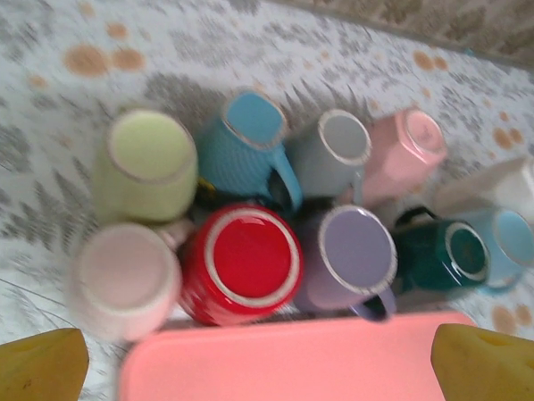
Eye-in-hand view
Q: Based on this camera view, which vertical direction (down or up) decreases the gripper's distance from the salmon-pink tray at pixel (341, 372)?
A: Down.
Q: Relative to the dark green mug at pixel (442, 254), is the salmon-pink tray at pixel (341, 372) on the left or the right in the image?
A: Left.
Q: Would the fingertips go beyond being level with the dark green mug at pixel (442, 254) if the gripper moved 7 cm the way it points?
A: Nope.
Q: To end up at the handle at pixel (281, 165), should the dark green mug at pixel (442, 254) be nudged left or right?
A: Left.
